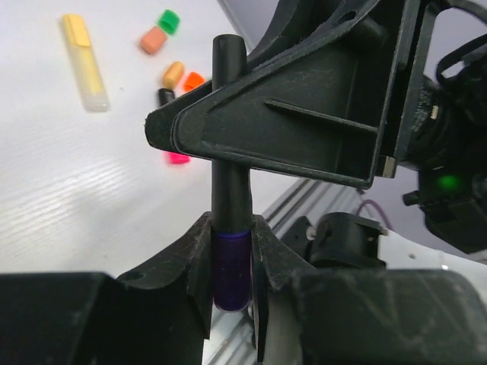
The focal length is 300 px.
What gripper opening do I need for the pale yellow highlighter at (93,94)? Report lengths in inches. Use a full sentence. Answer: A gripper closing on the pale yellow highlighter at (93,94) needs an opening of about 1 in.
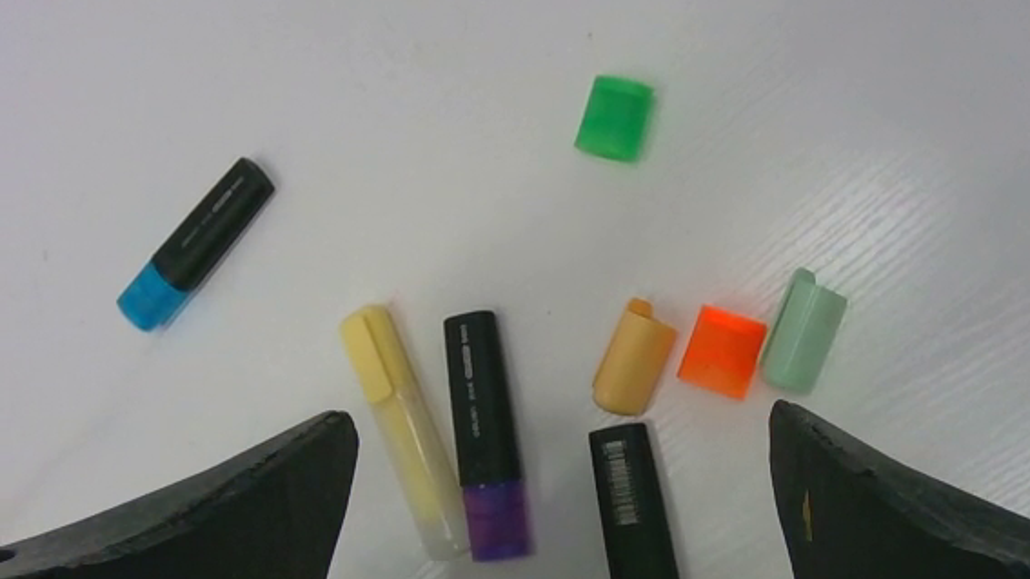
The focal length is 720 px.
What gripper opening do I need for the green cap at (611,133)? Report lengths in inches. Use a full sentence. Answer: A gripper closing on the green cap at (611,133) needs an opening of about 1 in.
